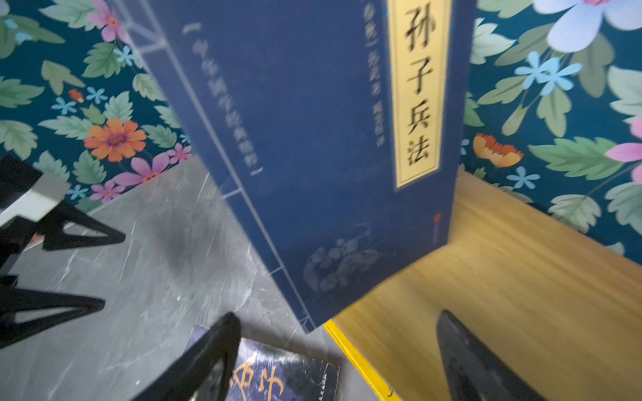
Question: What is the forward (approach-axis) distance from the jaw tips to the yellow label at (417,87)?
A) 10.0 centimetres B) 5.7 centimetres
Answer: B

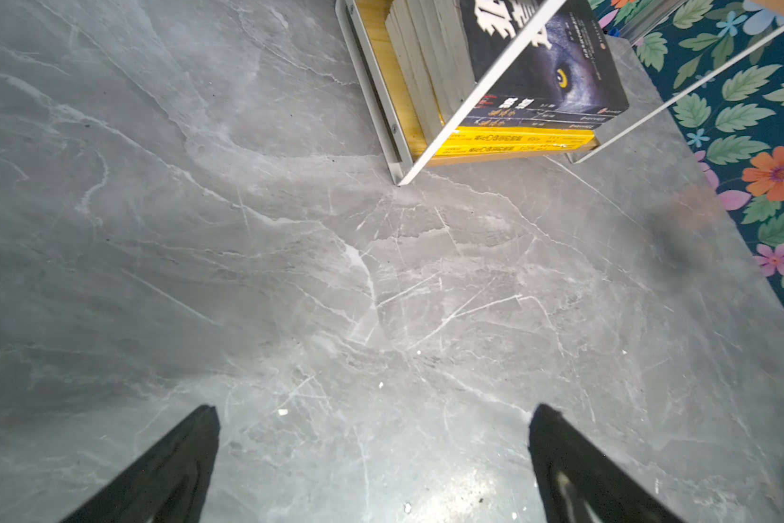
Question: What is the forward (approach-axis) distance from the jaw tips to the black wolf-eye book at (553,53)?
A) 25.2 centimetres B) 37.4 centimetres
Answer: A

